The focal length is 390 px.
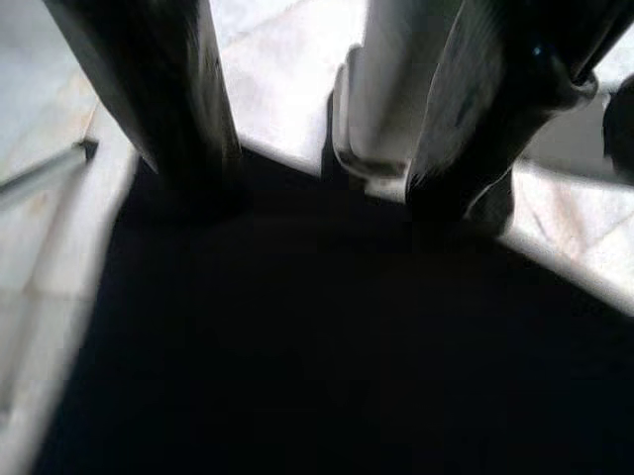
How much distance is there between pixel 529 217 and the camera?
2.126 ft

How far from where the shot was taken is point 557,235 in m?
0.65

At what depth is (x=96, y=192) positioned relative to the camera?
1.952 ft

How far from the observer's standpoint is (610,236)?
65.9 centimetres

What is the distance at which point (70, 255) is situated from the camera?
1.926ft

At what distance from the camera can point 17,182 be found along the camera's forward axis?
1.463 ft

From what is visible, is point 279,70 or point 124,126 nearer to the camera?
point 124,126

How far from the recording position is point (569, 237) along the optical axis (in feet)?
2.14

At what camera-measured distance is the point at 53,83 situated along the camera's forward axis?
605 millimetres

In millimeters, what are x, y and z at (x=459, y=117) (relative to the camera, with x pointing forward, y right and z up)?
(69, 25, 23)

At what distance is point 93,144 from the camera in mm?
584

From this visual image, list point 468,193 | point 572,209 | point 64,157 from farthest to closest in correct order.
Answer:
point 572,209, point 64,157, point 468,193

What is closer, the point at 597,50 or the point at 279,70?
the point at 597,50

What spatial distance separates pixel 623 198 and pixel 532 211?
6.77 inches

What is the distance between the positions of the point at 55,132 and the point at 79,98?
6.4 cm

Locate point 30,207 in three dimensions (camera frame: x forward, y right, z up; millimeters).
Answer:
(588, -430, 58)

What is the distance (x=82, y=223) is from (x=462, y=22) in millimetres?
645

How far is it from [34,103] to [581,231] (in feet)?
2.96

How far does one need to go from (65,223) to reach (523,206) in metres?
0.72

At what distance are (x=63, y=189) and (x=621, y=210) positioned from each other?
2.984 ft

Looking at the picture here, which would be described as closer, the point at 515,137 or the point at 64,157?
the point at 515,137

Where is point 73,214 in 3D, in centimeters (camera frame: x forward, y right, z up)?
(59.1, -36.6, 4.8)

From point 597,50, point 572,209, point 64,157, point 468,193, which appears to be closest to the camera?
point 597,50
